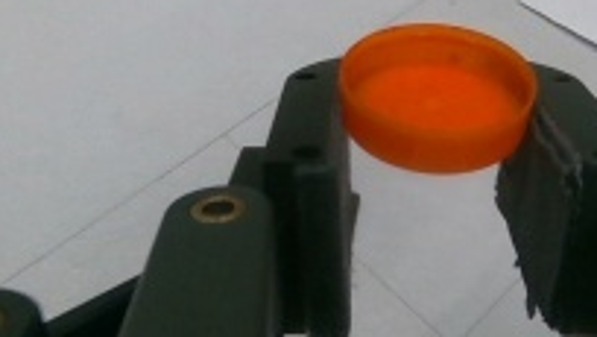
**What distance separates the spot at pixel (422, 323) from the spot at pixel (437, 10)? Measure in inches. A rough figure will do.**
5 in.

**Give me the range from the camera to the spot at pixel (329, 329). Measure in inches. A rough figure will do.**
3 in.

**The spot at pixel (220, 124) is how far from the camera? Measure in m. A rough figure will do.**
0.20 m.

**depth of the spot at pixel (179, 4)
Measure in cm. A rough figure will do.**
23 cm.

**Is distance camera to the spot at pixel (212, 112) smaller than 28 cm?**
Yep.

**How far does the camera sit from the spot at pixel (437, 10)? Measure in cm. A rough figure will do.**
22 cm.

